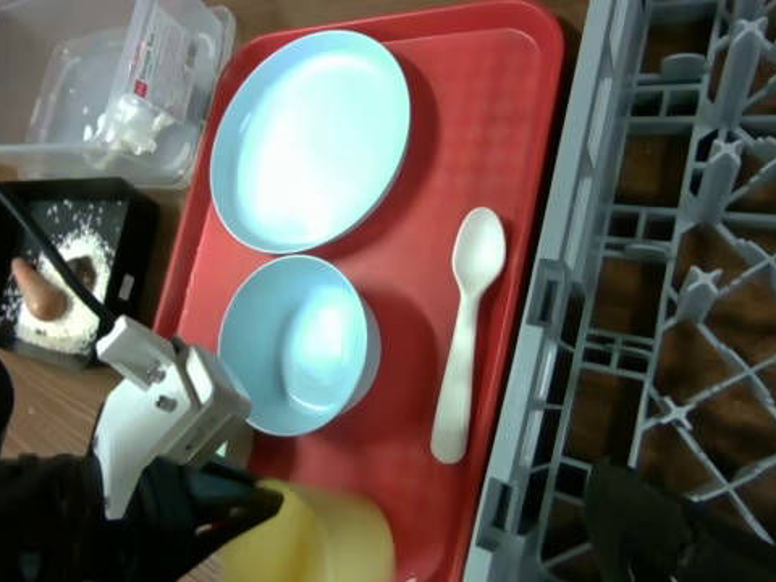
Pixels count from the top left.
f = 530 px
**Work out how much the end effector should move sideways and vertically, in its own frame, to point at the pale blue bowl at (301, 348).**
2.8 cm left, 13.1 cm down

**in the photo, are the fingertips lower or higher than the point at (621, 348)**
lower

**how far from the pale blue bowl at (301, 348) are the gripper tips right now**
~29.7 cm

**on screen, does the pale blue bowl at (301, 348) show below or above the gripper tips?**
above

